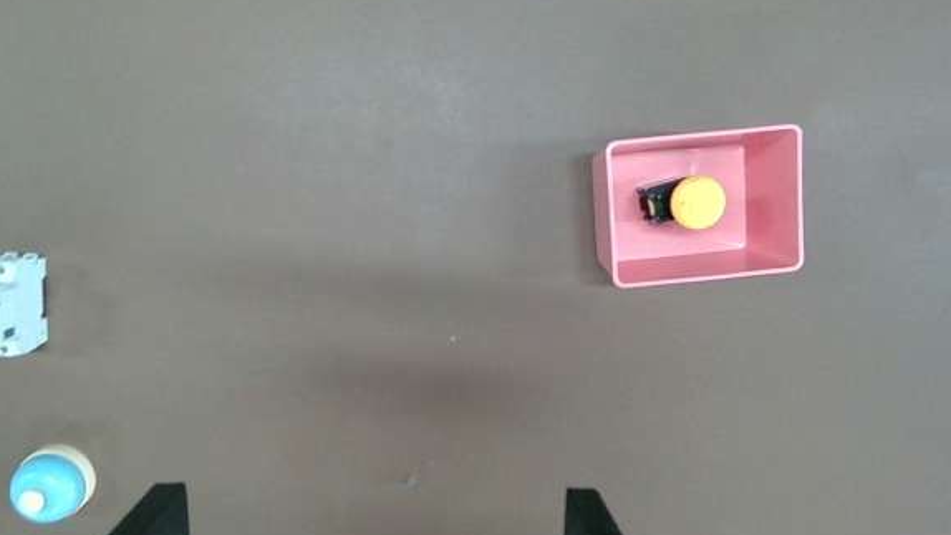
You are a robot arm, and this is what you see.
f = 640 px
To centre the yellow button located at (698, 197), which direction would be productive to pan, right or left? right
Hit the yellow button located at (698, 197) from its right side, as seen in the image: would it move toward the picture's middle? yes
